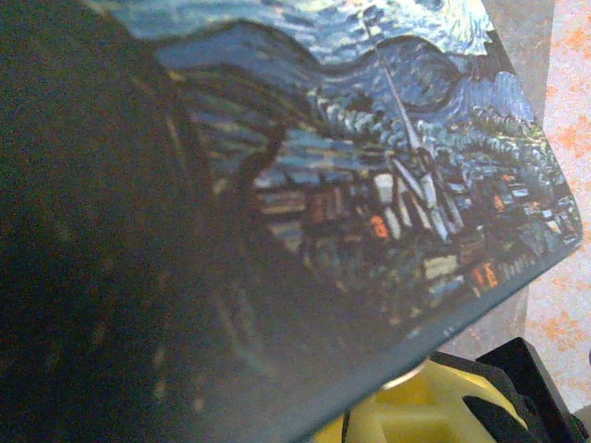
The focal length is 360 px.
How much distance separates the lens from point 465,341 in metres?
0.363

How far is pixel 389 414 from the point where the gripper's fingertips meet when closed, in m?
0.038

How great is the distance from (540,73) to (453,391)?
55.2cm

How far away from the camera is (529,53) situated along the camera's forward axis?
43.4cm

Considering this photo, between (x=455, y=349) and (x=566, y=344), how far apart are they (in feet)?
0.994

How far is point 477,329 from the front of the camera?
38.3 centimetres

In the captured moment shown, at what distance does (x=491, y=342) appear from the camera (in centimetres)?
41.6

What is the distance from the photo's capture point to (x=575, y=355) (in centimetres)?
51.4

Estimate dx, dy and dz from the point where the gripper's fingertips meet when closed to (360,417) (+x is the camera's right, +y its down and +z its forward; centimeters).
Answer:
(1.0, -0.3, -3.5)

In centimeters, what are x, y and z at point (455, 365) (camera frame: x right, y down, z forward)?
(5.9, 5.2, 13.0)

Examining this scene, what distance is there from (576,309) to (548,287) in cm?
4.3

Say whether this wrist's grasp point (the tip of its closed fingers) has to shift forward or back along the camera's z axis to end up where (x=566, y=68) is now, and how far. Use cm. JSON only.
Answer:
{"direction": "forward", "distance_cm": 43.7}

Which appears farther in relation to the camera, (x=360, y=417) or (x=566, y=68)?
(x=566, y=68)

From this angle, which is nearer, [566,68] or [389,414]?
[389,414]

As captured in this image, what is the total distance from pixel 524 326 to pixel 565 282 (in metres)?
0.093

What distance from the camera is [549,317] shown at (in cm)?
53.5

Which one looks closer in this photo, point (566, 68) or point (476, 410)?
point (476, 410)

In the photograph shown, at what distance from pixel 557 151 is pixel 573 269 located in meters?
0.175

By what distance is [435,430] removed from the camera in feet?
0.192

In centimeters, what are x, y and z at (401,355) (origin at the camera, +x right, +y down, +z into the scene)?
(1.7, 2.0, 5.4)

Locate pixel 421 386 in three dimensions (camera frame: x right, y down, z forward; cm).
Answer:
(2.5, 3.1, 6.9)

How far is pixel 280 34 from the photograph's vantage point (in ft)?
0.189

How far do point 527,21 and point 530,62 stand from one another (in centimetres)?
4.6

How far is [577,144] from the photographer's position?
0.519 m
